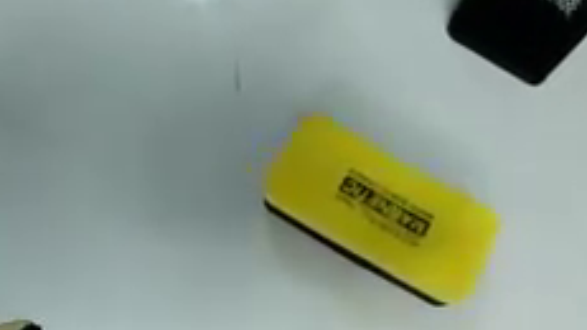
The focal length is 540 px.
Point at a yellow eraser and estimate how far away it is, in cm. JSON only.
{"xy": [402, 224], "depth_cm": 24.1}
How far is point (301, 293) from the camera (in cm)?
24.5
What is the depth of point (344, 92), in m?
0.301
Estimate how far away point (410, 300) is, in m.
0.251
